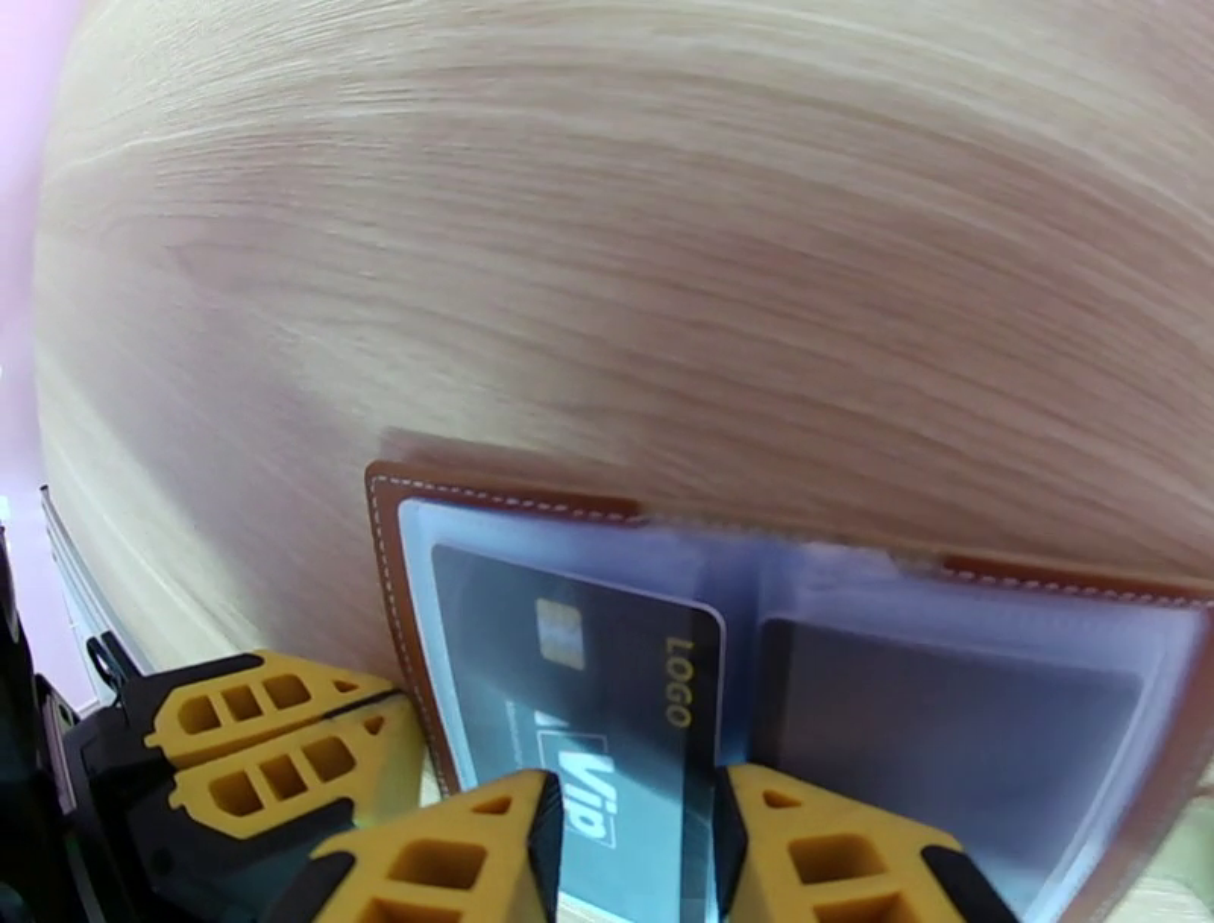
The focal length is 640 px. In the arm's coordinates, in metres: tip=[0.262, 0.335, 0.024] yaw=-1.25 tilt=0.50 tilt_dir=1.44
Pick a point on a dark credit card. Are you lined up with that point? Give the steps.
Dark credit card: pixel (607, 683)
Spot straight below the gripper: (660, 767)
Error right in the picture ~ -0.010 m
Error up in the picture ~ 0.014 m
Picture right, in the arm's axes = (cos(yaw), sin(yaw)) = (cos(-1.25), sin(-1.25)) = (0.315, -0.949)
Picture up, in the arm's axes = (-sin(yaw), cos(yaw)) = (0.949, 0.315)
Move = error right * picture right + error up * picture up = -0.010 * (0.315, -0.949) + 0.014 * (0.949, 0.315) = (0.010, 0.014) m
New position = tip + move = (0.262, 0.335) + (0.010, 0.014) = (0.272, 0.349) m
Length of the move = sqrt(0.010**2 + 0.014**2) = 0.017 m
Lined up (within 0.02 m)? 0.017 < 0.02, so yes
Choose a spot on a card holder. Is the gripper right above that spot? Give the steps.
Card holder: pixel (398, 607)
Spot straight below the gripper: (660, 767)
Error right in the picture ~ -0.064 m
Error up in the picture ~ 0.012 m
Picture right, in the arm's axes = (cos(yaw), sin(yaw)) = (cos(-1.25), sin(-1.25)) = (0.315, -0.949)
Picture up, in the arm's axes = (-sin(yaw), cos(yaw)) = (0.949, 0.315)
Move = error right * picture right + error up * picture up = -0.064 * (0.315, -0.949) + 0.012 * (0.949, 0.315) = (-0.009, 0.065) m
New position = tip + move = (0.262, 0.335) + (-0.009, 0.065) = (0.253, 0.400) m
Length of the move = sqrt((-0.009)**2 + 0.065**2) = 0.066 m
Lined up (within 0.02 m)? 0.066 >= 0.02, so no
